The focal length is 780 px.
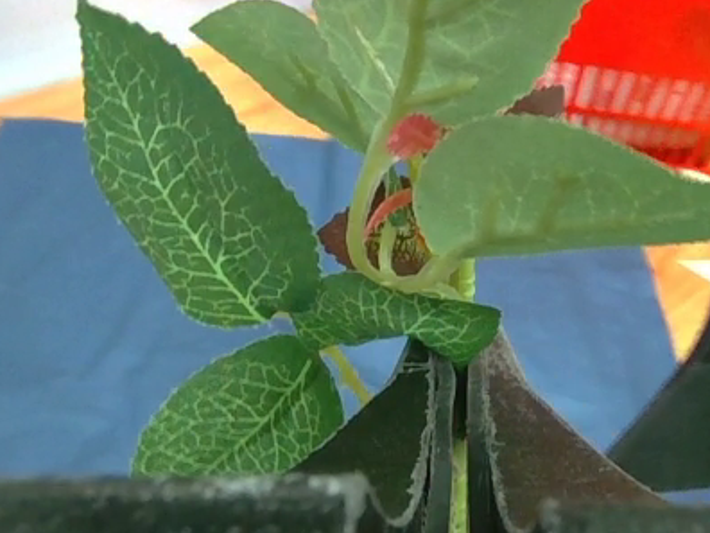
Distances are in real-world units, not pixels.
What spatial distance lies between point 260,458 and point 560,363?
439 mm

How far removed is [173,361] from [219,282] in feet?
1.36

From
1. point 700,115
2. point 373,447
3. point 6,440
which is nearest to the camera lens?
point 373,447

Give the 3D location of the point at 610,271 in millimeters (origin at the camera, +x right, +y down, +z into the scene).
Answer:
(201, 5, 589)

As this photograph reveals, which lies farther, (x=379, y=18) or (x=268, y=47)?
(x=268, y=47)

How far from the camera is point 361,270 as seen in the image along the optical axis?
0.11 metres

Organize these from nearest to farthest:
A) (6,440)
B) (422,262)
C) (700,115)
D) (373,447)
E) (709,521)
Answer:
(709,521) < (373,447) < (422,262) < (6,440) < (700,115)

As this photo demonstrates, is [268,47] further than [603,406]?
No

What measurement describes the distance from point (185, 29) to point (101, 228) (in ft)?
0.92

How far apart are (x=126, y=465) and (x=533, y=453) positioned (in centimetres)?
42.1

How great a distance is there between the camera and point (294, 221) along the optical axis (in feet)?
0.38

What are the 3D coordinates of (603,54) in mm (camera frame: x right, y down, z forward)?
(193, -164, 576)

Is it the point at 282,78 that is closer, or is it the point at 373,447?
the point at 373,447

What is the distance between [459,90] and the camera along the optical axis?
3.80 inches

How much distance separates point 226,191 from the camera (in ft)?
0.37

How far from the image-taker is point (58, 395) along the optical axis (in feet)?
1.63

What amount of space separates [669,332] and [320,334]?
0.49m

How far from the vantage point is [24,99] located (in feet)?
2.29

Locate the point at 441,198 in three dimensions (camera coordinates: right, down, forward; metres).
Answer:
(0.011, -0.009, 0.099)

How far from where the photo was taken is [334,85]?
112 millimetres

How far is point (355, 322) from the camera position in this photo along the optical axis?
11.6 centimetres

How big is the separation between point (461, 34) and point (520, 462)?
0.164 feet

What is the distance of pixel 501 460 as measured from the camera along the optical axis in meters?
0.08
